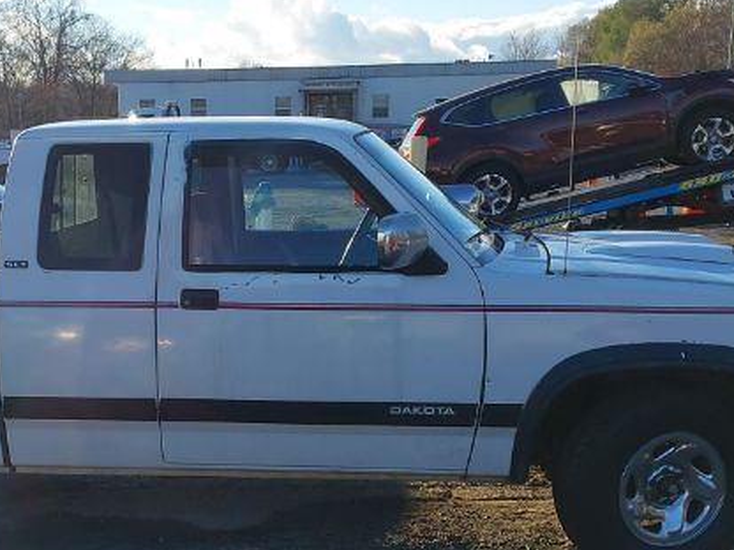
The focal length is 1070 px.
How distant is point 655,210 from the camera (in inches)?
611

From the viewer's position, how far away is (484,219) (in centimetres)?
547

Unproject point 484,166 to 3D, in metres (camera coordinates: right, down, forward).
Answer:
(1.43, -1.33, 13.88)

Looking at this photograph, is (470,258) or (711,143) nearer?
(470,258)

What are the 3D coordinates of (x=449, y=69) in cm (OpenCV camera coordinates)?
(346, -896, 4908)

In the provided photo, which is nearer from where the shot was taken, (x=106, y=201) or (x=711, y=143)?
(x=106, y=201)

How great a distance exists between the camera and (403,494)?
571 cm

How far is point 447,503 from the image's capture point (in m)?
5.60

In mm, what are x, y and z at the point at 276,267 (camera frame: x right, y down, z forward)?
(-379, -32, 4453)

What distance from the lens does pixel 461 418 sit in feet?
14.6

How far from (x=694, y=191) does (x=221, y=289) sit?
10420 mm

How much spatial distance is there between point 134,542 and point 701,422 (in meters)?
2.58

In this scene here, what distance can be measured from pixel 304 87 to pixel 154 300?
1809 inches

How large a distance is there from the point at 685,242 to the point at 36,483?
3668 millimetres

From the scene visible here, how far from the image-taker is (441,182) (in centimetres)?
1359

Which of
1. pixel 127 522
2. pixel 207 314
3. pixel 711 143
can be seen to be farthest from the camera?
pixel 711 143

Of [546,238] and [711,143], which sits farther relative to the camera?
[711,143]

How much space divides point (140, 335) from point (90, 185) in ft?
2.29

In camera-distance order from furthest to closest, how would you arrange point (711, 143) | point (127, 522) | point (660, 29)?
point (660, 29)
point (711, 143)
point (127, 522)

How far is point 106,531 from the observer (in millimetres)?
5116

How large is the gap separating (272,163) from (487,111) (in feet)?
31.7

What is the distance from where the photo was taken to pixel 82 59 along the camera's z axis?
77.4 meters

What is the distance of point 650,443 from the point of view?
14.7 ft
